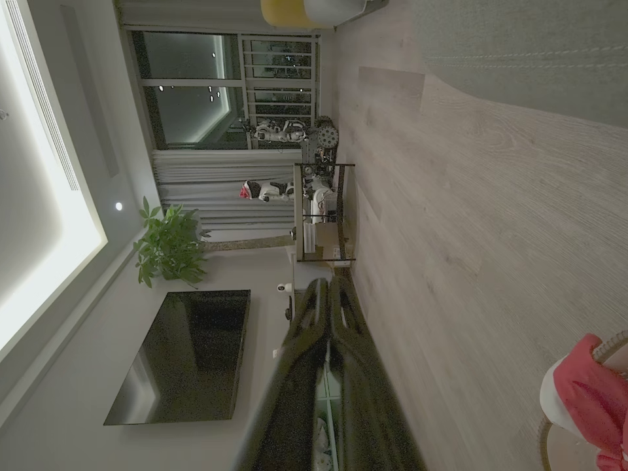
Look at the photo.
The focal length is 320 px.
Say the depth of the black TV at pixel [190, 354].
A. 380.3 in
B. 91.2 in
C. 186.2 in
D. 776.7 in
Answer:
B
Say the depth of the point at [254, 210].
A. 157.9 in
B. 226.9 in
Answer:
A
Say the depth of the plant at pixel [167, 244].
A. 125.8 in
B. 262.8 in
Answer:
A
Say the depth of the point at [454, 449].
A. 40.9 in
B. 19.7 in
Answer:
A
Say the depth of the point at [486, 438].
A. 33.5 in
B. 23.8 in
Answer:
A
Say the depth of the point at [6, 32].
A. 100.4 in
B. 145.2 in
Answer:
A
